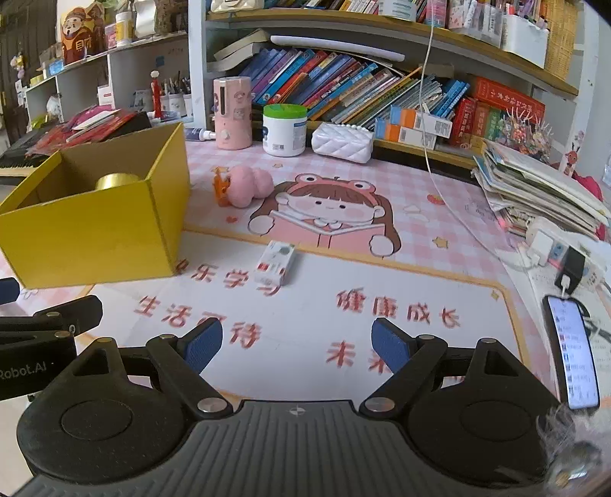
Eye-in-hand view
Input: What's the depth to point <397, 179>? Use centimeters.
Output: 52.7 centimeters
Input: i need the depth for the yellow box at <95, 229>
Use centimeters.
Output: 23.3 centimeters
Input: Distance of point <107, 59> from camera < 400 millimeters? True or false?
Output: false
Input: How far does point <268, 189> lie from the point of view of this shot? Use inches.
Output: 16.8 inches
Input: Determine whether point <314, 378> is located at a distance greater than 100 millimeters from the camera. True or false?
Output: true
